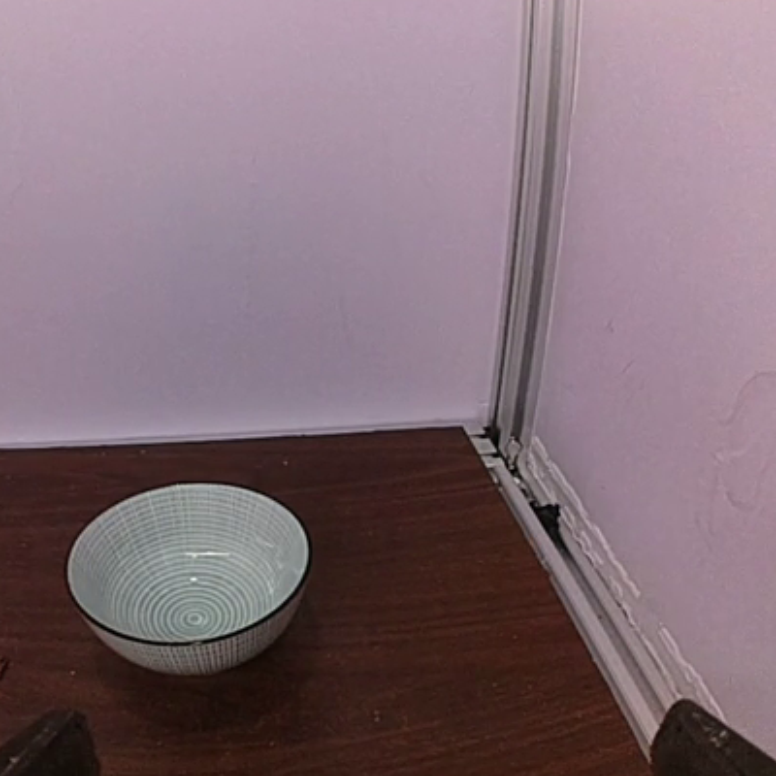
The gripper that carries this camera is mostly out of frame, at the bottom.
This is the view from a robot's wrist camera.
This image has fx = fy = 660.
Operator: Which way to the striped bowl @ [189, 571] from the tool tip, left or right? Return JSON.
Robot: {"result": "left"}
Operator: how much further does the gripper need to advance to be level with the striped bowl
(in centimeters) Return JSON.
Robot: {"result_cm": 19.0}
